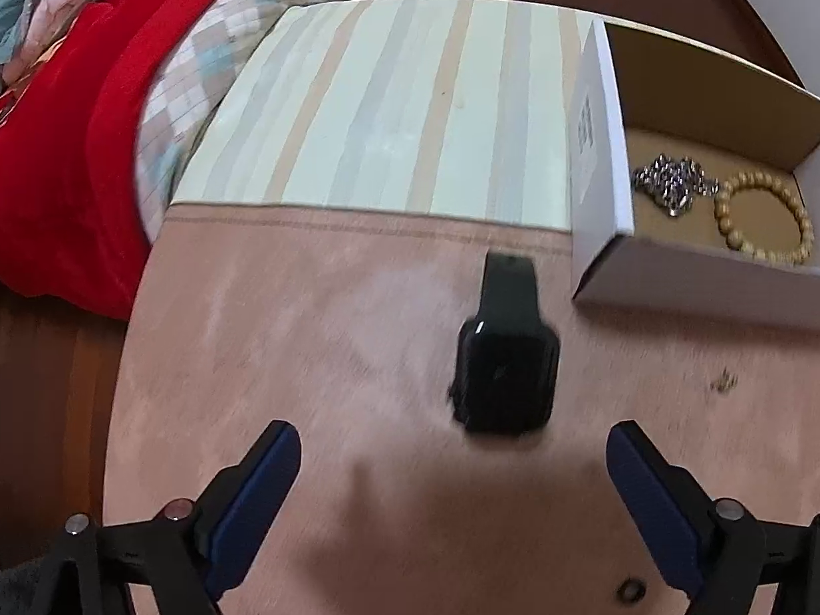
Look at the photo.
(1) The white cardboard box located at (735,283) is the destination. Which way should the black smartwatch be pushed: left or right?
Solution: Right.
(2) Looking at this image, is the black smartwatch too wide for a gripper whose fingers open to 50 mm? Return a boolean.
Solution: False
